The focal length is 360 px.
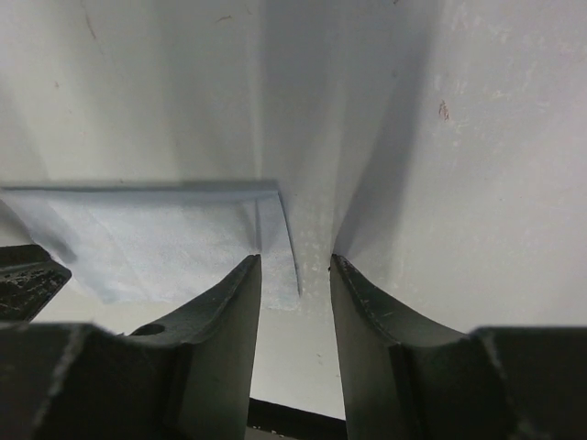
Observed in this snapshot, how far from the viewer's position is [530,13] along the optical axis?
0.089 m

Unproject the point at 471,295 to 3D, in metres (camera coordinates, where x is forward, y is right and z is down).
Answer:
(0.148, 0.072, 0.030)

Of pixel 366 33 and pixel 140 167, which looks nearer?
pixel 366 33

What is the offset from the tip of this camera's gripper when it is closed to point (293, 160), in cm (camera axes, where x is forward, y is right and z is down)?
(-2.2, 0.0, -3.9)

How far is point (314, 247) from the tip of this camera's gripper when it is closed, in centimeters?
1.0

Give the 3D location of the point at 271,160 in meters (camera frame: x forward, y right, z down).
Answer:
(0.129, -0.010, -0.022)

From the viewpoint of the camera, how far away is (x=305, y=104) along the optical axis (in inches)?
4.51

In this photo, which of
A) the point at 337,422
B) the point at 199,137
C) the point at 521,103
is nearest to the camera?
the point at 521,103

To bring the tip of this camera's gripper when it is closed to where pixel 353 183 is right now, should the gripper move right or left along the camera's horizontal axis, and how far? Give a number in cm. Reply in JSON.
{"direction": "right", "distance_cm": 2.1}

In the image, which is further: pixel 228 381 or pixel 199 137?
pixel 199 137

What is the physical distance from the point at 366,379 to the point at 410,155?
0.074 m

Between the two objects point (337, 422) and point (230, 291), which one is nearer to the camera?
point (230, 291)

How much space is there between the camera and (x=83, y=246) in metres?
0.181

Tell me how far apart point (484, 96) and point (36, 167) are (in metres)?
0.178

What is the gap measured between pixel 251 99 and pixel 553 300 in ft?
0.453

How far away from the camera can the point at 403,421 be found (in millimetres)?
57

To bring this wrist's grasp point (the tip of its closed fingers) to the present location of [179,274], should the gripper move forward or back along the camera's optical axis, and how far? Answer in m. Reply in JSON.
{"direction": "forward", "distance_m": 0.029}

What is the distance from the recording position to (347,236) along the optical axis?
0.143 m

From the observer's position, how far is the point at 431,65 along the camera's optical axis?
10.0 centimetres

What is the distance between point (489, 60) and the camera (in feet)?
0.317

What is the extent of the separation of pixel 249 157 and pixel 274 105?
0.022 meters

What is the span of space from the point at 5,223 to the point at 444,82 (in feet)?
0.701

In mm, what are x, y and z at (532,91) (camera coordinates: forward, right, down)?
(99, 65, -37)

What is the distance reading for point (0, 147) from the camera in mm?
153

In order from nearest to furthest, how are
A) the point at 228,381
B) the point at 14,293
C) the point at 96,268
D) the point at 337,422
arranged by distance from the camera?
the point at 228,381, the point at 14,293, the point at 96,268, the point at 337,422

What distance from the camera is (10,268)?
156 millimetres

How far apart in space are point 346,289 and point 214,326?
0.044m
